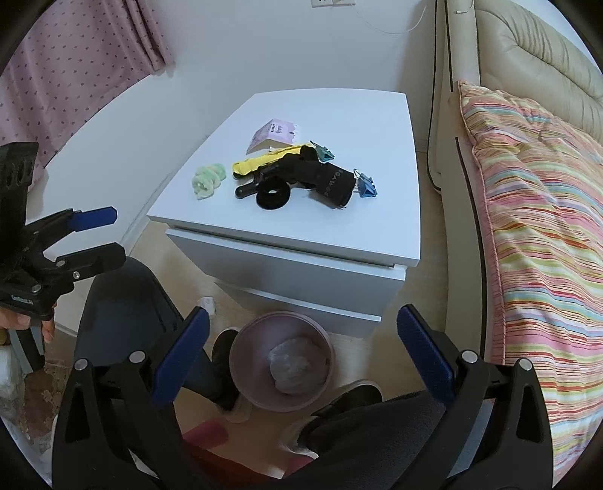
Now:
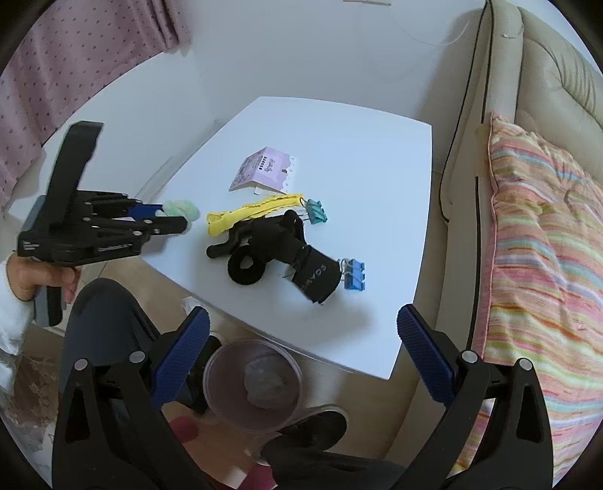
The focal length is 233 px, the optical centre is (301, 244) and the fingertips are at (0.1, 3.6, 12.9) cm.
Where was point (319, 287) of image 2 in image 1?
[340, 187]
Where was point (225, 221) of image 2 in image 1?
[250, 163]
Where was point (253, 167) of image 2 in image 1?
[266, 132]
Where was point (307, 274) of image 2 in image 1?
[328, 178]
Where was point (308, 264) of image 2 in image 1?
[327, 174]
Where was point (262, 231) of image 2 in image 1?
[284, 160]
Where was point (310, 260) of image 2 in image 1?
[328, 171]
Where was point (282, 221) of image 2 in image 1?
[299, 153]
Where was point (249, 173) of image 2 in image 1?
[263, 136]
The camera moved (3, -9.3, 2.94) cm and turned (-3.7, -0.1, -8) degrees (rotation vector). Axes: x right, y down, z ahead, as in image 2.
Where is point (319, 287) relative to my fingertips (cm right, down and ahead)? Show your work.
Match in image 1: (340, 187)
Lens distortion: small
With the camera's turn undone = (340, 187) rotated by (3.7, 0.1, 8) degrees = (350, 177)
Parallax in y = 177 - 287 = -110 px
Pixels from centre = 177 - 244 = -67 px
Depth = (focal length × move down - pixels from centre × move ahead) / parallax = (233 × (-9.3) - (-67) × 2.94) / (-110) = (-2166.9 - (-196.98)) / (-110) = -1969.92 / (-110) = 17.9 cm
Right of the camera = (x - centre x) × depth / focal length = (319 - 301) × 17.9 / 233 = 1.4 cm
Down from the camera = (y - centre y) × depth / focal length = (287 - 244) × 17.9 / 233 = 3.3 cm
Offset = (right, down, depth) - fingertips = (1.4, 3.3, 17.9) - (0.1, 3.6, 12.9) = (1.3, -0.3, 5.0) cm
If I closed now, would that point be between the fingertips? no
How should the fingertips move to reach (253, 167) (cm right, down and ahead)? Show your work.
Match in image 1: (266, 132)
Lens distortion: too large to triangulate
Depth by eye ≈ 25.8 cm
Right of the camera ≈ -5.6 cm
Down from the camera ≈ -9.0 cm
Offset = (right, down, depth) - fingertips = (-5.6, -9.0, 25.8) - (0.1, 3.6, 12.9) = (-5.7, -12.6, 12.9) cm
If I closed now, would that point be between the fingertips? no
